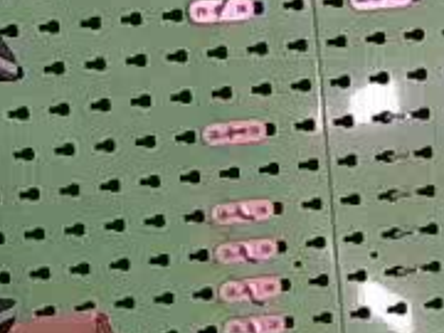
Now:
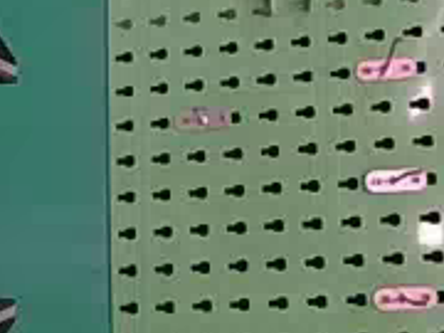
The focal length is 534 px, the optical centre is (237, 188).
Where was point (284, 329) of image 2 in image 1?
[114, 172]
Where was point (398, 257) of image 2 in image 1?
[226, 91]
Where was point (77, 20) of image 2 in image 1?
out of view
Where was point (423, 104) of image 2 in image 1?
out of view
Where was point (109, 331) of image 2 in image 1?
out of view
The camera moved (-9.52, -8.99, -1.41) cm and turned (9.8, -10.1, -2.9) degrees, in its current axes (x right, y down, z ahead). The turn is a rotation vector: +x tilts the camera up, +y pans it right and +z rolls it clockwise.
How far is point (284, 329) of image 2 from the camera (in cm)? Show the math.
In image 1: (114, 172)
Lens distortion: small
Without the rotation = (114, 172) rotated by (-9.8, 10.1, 2.9) degrees = (208, 260)
Parallax in x = 208 − 284 = -76 px
Pixels from centre = 208 − 237 = -29 px
Depth = (focal length × move right − pixels from centre × move ahead) / parallax = (534 × (-9.52) − (-29) × (-1.41)) / (-76) = (-5083.68 − 40.89) / (-76) = -5124.57 / (-76) = 67.4 cm
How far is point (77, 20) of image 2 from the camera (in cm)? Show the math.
In image 1: out of view, so can't triangulate
Estimated depth ≈ 75.8 cm
